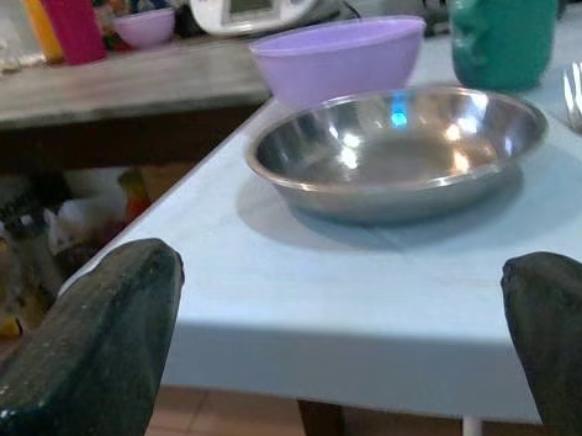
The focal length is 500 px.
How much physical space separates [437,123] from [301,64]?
10.8 cm

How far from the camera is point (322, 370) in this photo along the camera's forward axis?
0.185m

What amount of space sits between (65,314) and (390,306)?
0.138 metres

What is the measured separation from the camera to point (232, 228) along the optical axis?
10.53 inches

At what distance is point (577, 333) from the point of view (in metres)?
0.074

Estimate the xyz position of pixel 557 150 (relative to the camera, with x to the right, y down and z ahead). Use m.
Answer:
(0.153, -0.038, 0.283)

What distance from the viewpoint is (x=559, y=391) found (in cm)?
7.9

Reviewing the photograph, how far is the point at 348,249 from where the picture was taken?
22.8cm

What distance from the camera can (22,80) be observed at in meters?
0.967

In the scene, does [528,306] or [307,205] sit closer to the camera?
[528,306]

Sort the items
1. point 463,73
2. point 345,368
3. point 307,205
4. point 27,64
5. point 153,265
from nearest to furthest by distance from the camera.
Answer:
1. point 153,265
2. point 345,368
3. point 307,205
4. point 463,73
5. point 27,64

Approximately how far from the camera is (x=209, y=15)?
3.104 feet

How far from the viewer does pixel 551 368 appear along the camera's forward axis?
82 millimetres

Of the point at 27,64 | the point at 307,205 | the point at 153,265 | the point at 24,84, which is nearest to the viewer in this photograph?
the point at 153,265

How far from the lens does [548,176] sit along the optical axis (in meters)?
0.258

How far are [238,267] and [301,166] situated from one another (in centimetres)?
9.9

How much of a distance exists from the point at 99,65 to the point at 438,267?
917mm

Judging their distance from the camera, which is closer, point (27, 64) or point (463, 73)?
point (463, 73)

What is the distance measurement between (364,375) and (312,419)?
0.778 m

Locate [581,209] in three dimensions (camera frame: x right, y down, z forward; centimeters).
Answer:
(13.3, -0.4, 22.6)

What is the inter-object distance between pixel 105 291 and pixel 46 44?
1198mm

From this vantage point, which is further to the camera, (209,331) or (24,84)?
(24,84)

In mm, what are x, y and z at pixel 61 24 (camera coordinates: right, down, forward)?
(-450, -380, 1001)
